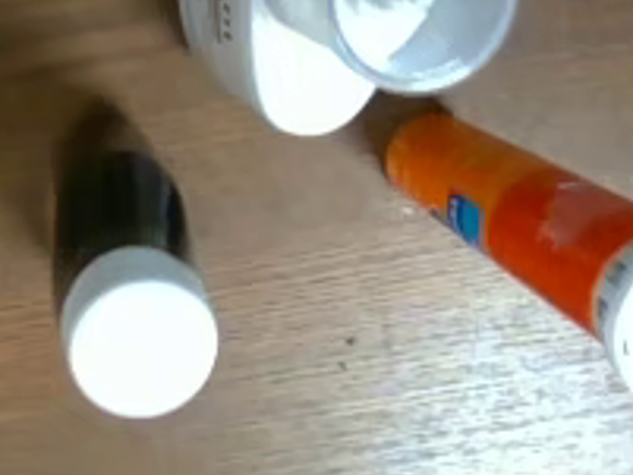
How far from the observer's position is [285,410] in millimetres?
334

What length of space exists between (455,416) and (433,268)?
54 mm

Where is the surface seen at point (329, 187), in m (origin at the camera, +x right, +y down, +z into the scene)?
(0.003, -0.015, 0.314)

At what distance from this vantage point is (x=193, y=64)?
292mm

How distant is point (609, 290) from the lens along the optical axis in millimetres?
196

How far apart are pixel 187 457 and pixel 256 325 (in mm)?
50

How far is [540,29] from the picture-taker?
31.6cm

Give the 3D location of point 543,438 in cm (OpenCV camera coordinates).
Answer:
(7.5, 6.8, 36.2)

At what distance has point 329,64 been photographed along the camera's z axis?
0.199 m

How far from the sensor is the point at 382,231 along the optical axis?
32.3 centimetres

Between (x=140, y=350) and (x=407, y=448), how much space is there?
175mm

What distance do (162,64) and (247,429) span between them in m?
0.122

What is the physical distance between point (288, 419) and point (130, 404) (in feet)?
0.470

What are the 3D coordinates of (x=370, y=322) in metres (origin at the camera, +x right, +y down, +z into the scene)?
(0.016, 0.027, 0.332)

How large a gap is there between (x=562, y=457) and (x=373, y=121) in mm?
140

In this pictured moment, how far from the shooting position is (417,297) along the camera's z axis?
33.3 cm

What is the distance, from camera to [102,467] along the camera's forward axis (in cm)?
32.3

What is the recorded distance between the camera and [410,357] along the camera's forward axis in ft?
1.115
